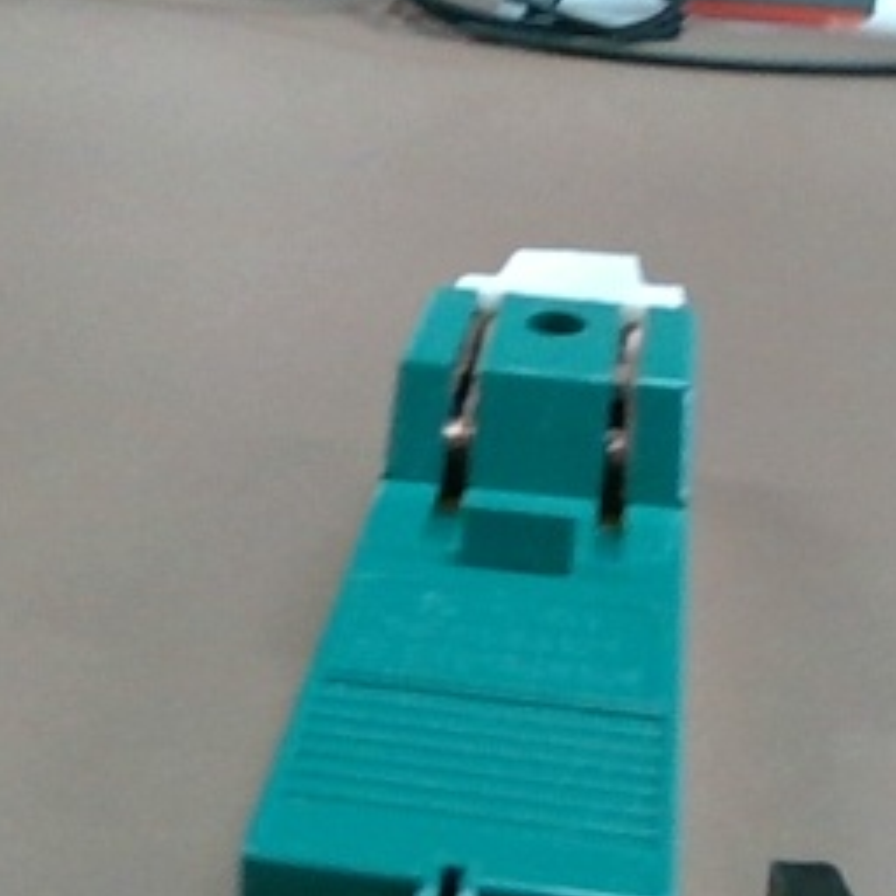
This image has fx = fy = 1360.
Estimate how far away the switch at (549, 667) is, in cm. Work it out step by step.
True size ≈ 4.3 cm
Endpoints: (317, 645), (682, 681)
Size in the image = √((682 - 317)² + (681 - 645)²) = 367 px
Distance = focal length · true size / size in the image = 1360 · 4.3 / 367 = 15.9 cm
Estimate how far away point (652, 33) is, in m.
0.555
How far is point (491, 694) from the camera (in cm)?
15.3
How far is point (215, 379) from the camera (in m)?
0.285
